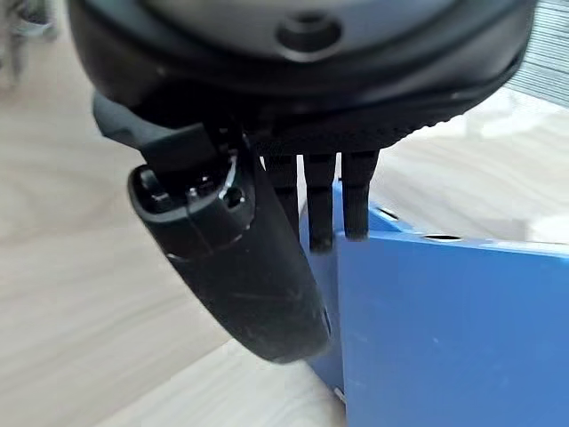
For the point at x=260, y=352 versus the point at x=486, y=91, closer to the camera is the point at x=486, y=91.
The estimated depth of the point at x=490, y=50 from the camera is 5.1 cm.
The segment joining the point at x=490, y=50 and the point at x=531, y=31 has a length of 3.0 cm.
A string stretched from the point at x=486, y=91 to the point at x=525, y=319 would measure 12.2 cm.
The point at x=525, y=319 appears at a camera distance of 12.8 cm.
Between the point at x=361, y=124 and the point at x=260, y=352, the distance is 7.5 cm.
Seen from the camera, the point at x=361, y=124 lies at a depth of 6.5 cm.
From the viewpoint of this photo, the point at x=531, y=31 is 6.5 cm away.
